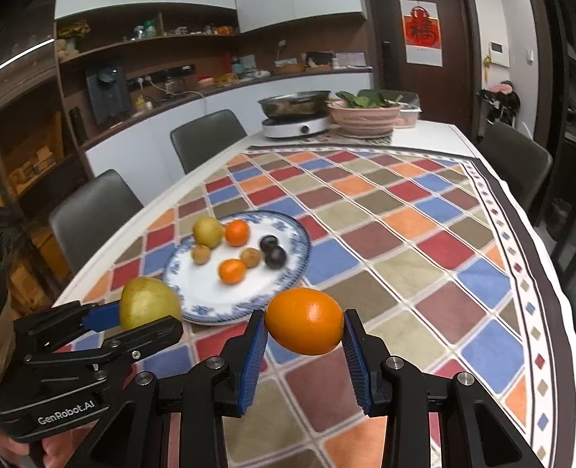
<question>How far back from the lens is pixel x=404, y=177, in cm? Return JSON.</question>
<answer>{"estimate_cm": 46.7}</answer>
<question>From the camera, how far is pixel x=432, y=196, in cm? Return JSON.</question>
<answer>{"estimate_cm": 39.4}</answer>
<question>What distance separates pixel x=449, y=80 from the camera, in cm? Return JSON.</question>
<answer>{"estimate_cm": 152.6}</answer>
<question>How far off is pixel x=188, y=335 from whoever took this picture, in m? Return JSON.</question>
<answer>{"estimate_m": 0.251}</answer>
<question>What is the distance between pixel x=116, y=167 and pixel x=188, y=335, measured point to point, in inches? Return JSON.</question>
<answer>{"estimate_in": 39.8}</answer>
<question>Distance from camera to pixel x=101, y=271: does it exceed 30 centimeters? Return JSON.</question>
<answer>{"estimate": true}</answer>
